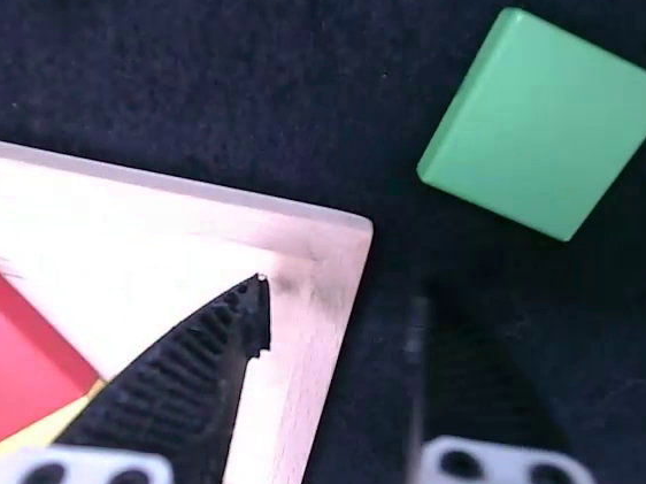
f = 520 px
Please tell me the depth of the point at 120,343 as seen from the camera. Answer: 5.4in.
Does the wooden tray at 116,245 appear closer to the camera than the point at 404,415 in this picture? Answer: Yes.
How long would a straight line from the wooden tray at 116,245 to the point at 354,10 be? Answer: 3.0in.
